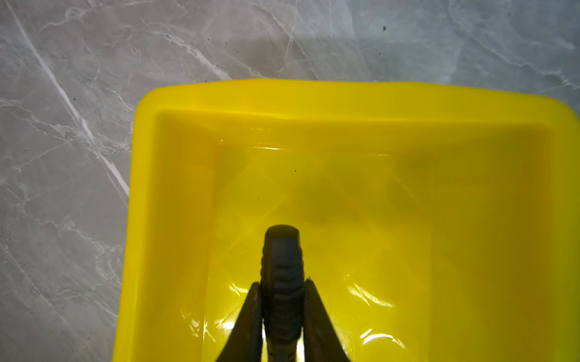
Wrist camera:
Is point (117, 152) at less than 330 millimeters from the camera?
yep
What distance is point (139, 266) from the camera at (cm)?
approximately 9.4 centimeters
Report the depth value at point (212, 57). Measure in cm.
approximately 16.9 centimeters
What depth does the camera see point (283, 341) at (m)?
approximately 0.063 meters
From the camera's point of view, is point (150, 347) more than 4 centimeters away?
yep
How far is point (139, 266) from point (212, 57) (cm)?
approximately 15.2 centimeters
